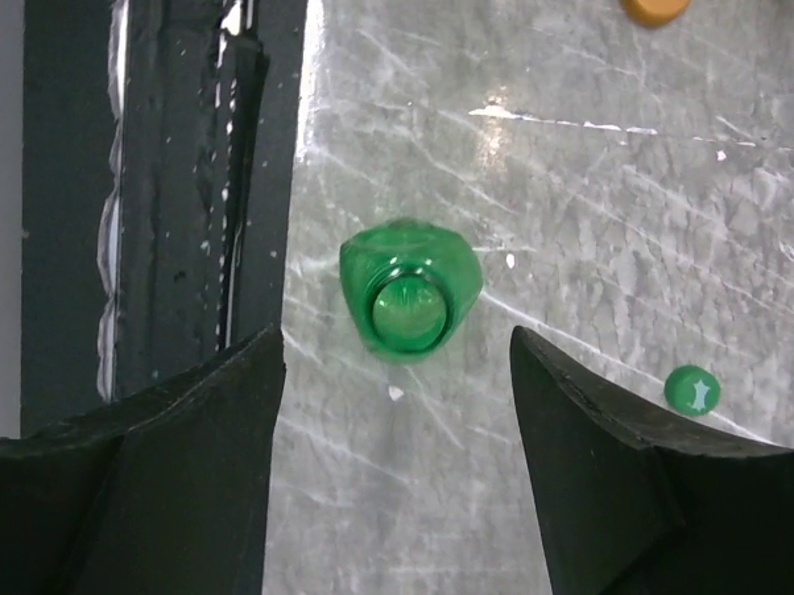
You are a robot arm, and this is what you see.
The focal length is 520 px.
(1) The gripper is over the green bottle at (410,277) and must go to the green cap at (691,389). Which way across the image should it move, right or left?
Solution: right
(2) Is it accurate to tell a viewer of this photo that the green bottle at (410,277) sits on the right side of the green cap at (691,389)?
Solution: no
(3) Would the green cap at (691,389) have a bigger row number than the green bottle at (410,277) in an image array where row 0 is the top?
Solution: yes
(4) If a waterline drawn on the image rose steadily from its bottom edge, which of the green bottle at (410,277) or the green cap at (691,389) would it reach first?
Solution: the green cap
